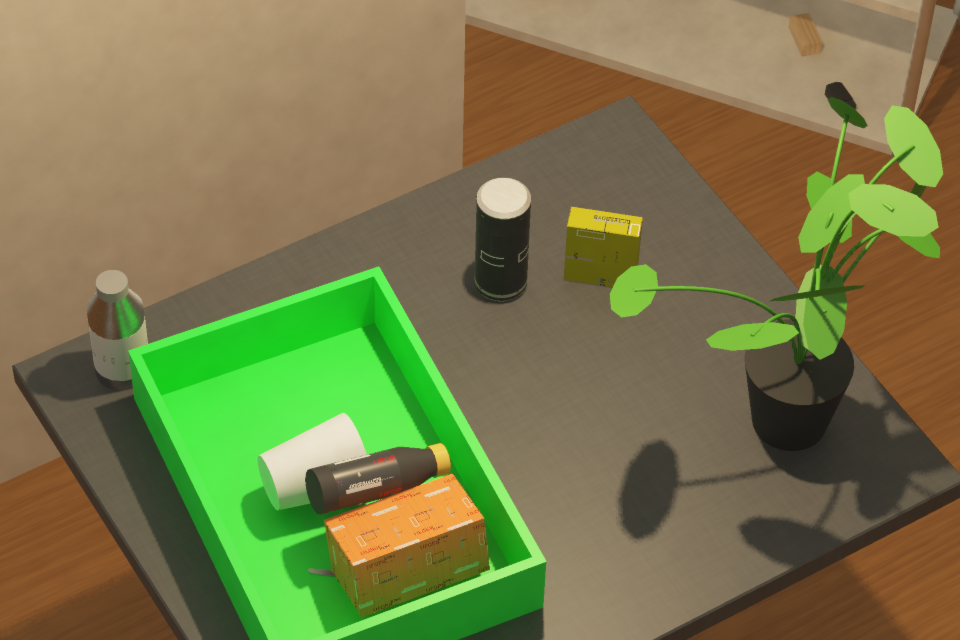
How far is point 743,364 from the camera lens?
2.820 metres

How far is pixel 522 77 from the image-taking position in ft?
13.105

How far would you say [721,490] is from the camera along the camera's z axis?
2.723 metres

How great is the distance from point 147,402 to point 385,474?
257 millimetres

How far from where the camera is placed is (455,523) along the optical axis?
2591 millimetres

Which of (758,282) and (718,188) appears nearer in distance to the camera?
(758,282)

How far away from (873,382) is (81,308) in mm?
1037

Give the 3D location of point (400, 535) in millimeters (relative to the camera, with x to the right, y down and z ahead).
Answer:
(-72, 195, 2585)

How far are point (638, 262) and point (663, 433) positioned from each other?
204 millimetres

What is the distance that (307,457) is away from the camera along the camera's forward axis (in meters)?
2.649

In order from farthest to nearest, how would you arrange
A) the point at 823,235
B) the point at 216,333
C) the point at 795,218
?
the point at 795,218
the point at 216,333
the point at 823,235

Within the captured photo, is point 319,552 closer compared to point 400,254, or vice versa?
point 319,552

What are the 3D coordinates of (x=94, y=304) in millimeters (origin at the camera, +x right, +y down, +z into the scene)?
(-366, -15, 2714)

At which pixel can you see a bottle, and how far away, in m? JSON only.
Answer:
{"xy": [373, 476], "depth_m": 2.611}

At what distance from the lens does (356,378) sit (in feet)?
9.174

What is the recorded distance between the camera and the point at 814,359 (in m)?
2.706

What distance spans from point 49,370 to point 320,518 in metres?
0.323

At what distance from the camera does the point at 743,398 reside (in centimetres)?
279.3
